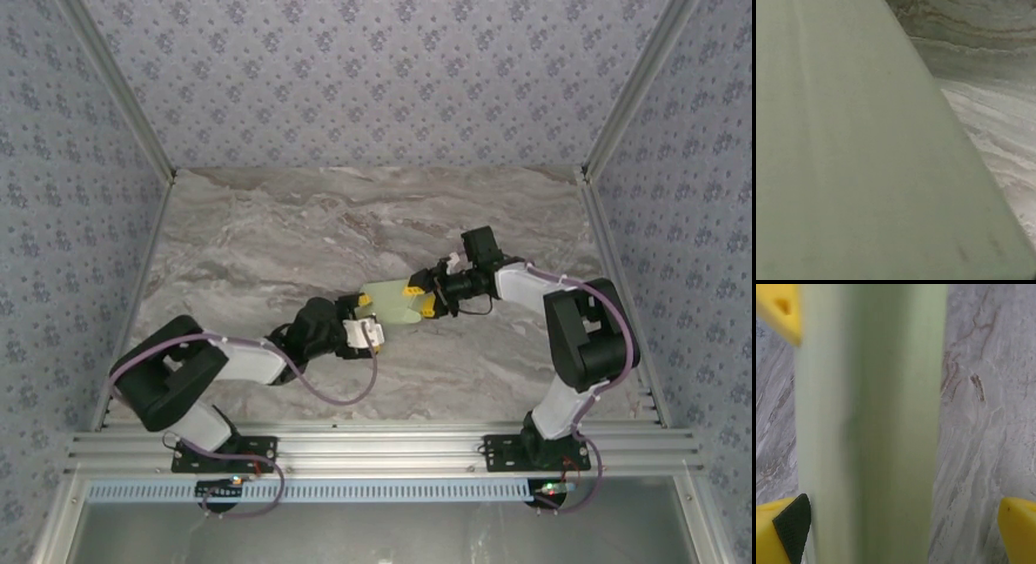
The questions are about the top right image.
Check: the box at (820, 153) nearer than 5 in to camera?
yep
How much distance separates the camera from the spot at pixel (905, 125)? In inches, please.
2.9 in, roughly.
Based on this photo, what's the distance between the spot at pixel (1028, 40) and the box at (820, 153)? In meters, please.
approx 0.083 m
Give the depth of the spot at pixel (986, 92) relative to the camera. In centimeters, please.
That's 16.0 cm.
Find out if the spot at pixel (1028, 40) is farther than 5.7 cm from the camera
yep
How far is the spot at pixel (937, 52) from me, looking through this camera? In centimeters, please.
I'd estimate 16.5 cm.
